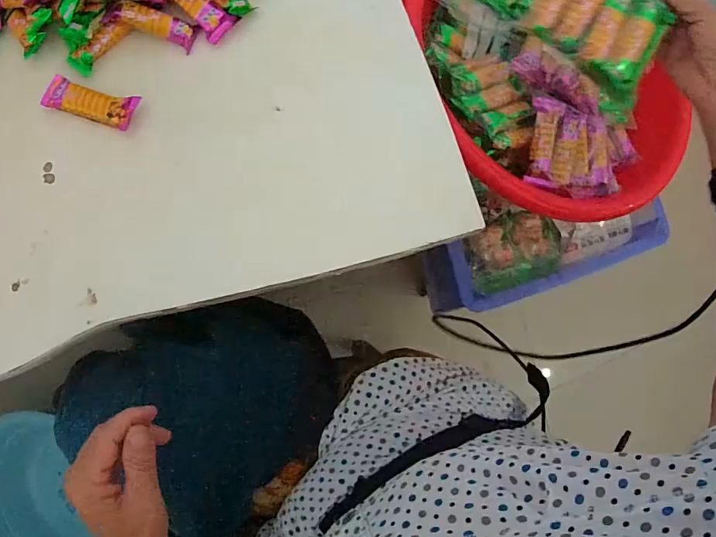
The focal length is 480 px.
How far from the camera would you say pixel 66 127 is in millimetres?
330

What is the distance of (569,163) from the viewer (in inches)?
17.36

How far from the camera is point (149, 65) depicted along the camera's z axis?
0.35 m

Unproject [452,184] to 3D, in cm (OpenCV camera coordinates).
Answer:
(7.5, -6.5, 36.5)

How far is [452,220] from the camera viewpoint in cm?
36.2

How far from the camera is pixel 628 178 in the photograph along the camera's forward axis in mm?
461

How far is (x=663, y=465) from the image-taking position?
0.20 metres

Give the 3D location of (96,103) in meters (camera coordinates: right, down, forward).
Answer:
(-0.209, -0.125, 0.320)

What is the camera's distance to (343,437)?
420mm

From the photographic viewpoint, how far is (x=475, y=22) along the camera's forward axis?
1.514ft

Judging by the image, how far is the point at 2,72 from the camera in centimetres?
32.3
